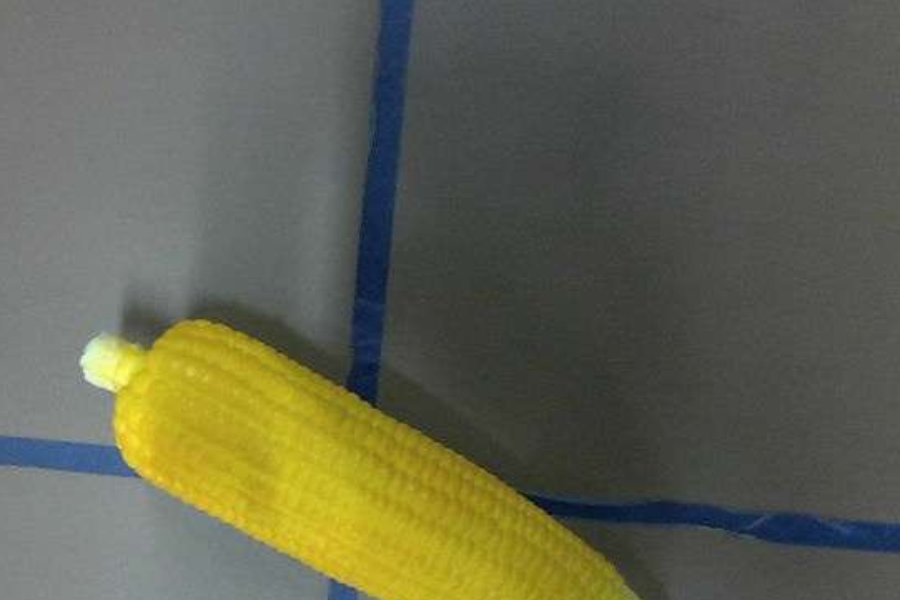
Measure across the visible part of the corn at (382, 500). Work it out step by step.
Actual size ≈ 5.1 cm
Edges: (341, 580), (418, 433)
Size in the image = √((418 - 341)² + (580 - 433)²) = 166 px
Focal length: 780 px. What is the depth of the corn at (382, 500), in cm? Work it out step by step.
Distance = focal length × actual size / size in the image = 780 × 5.1 / 166 = 24.0 cm
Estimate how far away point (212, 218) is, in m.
0.262
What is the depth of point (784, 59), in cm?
24.8
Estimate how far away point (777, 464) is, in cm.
27.3
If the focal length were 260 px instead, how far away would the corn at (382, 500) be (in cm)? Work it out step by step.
Distance = focal length × actual size / size in the image = 260 × 5.1 / 166 = 8.0 cm
